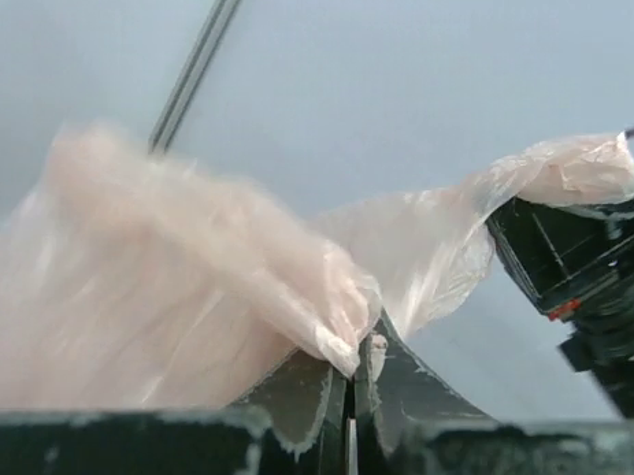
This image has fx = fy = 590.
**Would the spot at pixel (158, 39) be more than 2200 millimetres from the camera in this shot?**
no

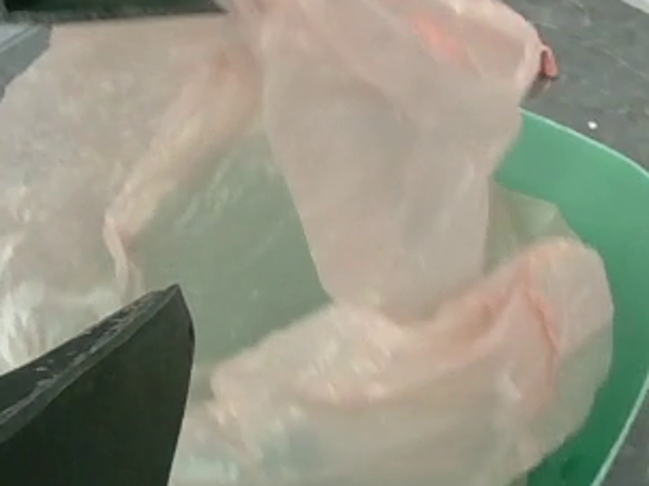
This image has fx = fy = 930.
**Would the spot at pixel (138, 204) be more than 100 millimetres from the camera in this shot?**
yes

